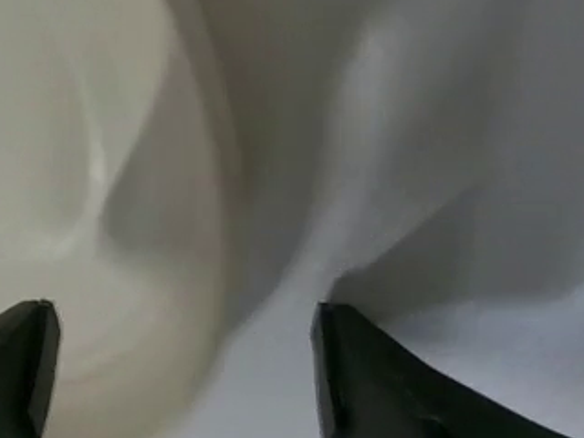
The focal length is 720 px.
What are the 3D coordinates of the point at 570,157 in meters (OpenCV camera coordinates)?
(0.044, -0.010, 0.119)

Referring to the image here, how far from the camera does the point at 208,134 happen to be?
135 mm

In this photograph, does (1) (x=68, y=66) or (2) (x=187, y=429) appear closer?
(1) (x=68, y=66)

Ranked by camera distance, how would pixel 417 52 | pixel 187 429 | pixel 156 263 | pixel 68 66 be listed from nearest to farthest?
pixel 417 52, pixel 68 66, pixel 156 263, pixel 187 429

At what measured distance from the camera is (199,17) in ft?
0.411

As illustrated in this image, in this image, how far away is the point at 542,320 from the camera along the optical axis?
137mm

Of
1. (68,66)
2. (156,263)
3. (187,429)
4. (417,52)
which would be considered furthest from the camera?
(187,429)

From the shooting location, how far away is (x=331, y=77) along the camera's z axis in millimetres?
124

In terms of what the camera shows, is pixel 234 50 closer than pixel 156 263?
Yes

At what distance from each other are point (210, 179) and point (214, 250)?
0.017 m

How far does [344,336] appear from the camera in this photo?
0.132m

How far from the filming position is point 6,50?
0.462 feet

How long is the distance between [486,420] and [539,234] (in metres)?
0.049

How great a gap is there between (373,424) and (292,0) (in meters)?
0.069

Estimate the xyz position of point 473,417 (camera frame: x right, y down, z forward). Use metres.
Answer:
(0.022, 0.024, 0.090)

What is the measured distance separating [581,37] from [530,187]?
0.026 meters

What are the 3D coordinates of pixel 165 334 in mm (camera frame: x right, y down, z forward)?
(-31, 28, 170)

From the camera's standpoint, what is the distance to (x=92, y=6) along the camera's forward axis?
13.0cm

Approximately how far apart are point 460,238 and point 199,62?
0.056 m

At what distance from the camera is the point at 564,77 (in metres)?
0.113

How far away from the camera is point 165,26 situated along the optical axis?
128 mm

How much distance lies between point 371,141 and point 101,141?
0.184ft

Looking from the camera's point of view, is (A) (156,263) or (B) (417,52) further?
(A) (156,263)
